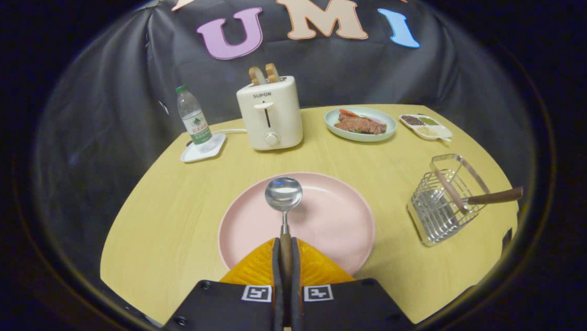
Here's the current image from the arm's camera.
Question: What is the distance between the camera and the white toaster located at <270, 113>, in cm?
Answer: 33.4

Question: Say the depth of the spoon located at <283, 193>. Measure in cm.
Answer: 19.5

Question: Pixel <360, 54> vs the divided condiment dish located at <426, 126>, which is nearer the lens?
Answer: divided condiment dish located at <426, 126>

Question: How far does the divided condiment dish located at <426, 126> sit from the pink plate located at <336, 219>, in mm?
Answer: 454

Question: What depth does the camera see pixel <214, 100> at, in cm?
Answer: 67.6

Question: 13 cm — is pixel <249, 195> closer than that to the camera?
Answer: no

